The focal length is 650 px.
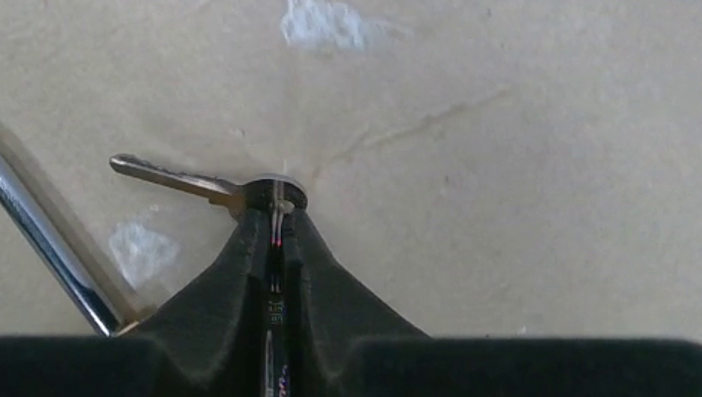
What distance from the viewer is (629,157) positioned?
0.158 metres

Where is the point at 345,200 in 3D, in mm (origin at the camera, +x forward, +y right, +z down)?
(155, -2, 0)

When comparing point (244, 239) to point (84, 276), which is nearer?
point (244, 239)

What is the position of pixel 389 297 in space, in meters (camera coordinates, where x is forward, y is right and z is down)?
(0.161, 0.009, 0.024)

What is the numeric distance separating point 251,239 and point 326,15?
0.182 feet

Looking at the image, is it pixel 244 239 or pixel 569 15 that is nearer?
pixel 244 239

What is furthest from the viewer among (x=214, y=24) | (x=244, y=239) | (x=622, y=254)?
(x=622, y=254)

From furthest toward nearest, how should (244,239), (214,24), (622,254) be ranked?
(622,254) → (214,24) → (244,239)

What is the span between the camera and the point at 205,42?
14.3 cm

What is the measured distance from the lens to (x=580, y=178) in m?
0.158

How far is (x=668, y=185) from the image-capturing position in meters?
0.160

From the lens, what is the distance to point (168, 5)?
140 mm

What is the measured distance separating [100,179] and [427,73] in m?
0.080

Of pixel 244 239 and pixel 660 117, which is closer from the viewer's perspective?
pixel 244 239

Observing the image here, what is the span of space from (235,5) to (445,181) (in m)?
0.063

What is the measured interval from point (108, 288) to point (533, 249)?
103 millimetres

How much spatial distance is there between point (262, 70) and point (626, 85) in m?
0.083

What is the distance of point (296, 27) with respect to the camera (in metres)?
0.144

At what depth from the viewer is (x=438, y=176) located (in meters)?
0.155

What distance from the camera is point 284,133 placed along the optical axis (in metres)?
0.149

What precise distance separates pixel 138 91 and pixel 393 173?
6.2 centimetres

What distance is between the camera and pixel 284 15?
5.63 inches

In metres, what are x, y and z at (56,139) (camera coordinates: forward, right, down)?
(0.145, -0.069, -0.014)
